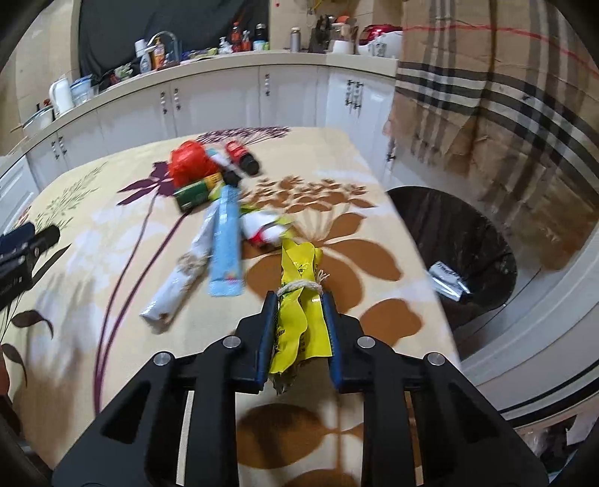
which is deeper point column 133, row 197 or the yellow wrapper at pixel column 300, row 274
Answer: Point column 133, row 197
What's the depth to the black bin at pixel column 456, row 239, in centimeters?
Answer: 38.8 cm
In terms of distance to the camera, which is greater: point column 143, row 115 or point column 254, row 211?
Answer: Point column 143, row 115
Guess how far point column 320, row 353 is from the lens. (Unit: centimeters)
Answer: 7.8 cm
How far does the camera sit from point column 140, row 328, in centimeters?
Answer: 12.3 cm
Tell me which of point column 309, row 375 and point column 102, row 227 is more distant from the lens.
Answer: Point column 102, row 227
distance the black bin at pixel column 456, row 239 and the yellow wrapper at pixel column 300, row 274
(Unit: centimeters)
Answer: 41.4 cm
